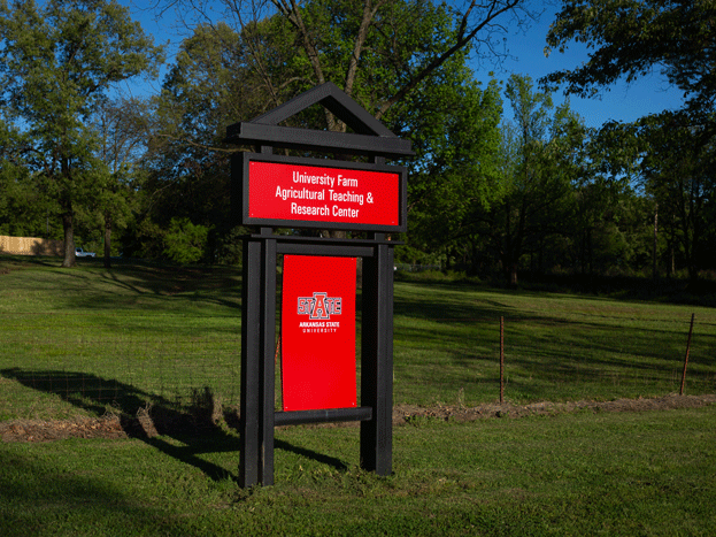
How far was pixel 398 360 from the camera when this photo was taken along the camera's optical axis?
14.9m

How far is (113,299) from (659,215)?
2310 inches

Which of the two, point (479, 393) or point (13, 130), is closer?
point (479, 393)

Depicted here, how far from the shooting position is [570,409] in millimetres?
9570

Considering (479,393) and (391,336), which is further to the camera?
(479,393)

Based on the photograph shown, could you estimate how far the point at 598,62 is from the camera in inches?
729

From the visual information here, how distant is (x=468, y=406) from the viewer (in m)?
9.38

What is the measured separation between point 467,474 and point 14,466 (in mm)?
3935

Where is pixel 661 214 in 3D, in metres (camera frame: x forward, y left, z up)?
(68.33, -31.03, 5.52)

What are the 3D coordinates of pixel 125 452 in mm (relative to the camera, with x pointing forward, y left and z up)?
(6455, 2247, -1780)

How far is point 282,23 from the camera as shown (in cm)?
2787

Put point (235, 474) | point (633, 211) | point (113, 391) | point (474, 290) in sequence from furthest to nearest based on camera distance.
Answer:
point (633, 211) → point (474, 290) → point (113, 391) → point (235, 474)

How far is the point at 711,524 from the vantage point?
4.66 meters

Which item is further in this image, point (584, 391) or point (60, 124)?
point (60, 124)

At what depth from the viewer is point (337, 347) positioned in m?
5.99

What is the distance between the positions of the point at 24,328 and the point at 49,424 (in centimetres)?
1060

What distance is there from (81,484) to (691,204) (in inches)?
2205

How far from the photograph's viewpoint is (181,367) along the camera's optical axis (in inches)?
484

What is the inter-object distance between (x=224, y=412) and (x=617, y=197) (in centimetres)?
1638

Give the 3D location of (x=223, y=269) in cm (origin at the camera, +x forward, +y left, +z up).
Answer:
(5188, 1046, -9)

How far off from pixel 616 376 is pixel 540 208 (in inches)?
1732

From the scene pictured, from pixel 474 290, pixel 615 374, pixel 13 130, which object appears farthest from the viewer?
pixel 474 290

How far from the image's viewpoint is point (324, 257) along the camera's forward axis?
19.4ft
